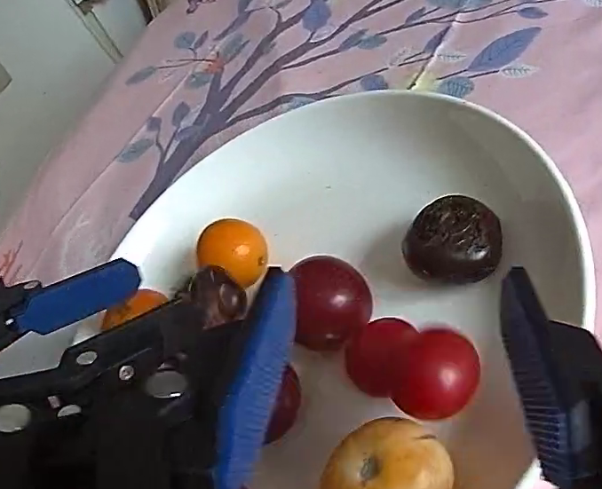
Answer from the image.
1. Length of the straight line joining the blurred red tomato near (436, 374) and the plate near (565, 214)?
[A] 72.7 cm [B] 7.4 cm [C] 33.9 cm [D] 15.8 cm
B
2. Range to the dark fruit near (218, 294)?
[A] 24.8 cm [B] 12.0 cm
A
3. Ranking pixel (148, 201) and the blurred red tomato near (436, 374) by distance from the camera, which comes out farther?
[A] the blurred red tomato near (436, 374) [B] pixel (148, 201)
B
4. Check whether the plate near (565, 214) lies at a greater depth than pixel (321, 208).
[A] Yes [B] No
B
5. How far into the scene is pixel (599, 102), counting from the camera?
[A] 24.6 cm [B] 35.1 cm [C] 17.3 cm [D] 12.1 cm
A
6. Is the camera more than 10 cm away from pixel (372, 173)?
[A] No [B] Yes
B
